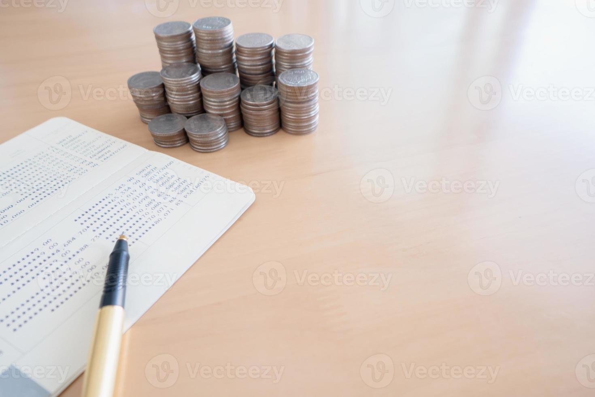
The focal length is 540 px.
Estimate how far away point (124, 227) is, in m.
0.244
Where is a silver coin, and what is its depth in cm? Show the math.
Location: (205, 124)
Edge pixels: (184, 126), (224, 122)
Size in the image = sqrt((224 - 184)^2 + (126 - 122)^2) = 40 px
Actual size: about 2.2 cm
Distance = focal length * actual size / size in the image = 540 * 2.2 / 40 = 29.7 cm
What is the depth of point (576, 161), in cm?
27.9
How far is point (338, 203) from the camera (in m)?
0.258
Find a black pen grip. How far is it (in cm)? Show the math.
Location: (116, 276)
Edge pixels: (111, 304), (122, 239)
Size in the image = sqrt((122 - 111)^2 + (304 - 239)^2) = 66 px
Actual size: about 2.6 cm
Distance = focal length * actual size / size in the image = 540 * 2.6 / 66 = 21.3 cm
